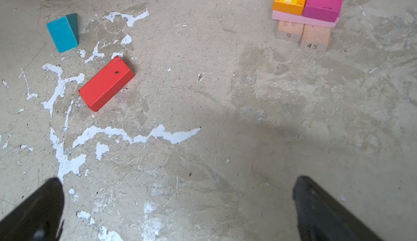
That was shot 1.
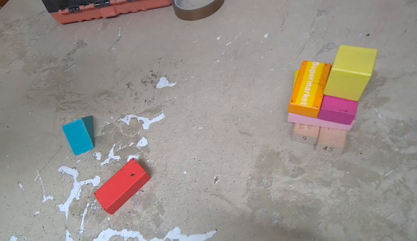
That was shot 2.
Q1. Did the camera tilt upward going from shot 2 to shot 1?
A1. no

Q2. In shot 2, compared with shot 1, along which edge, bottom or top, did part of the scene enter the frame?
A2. top

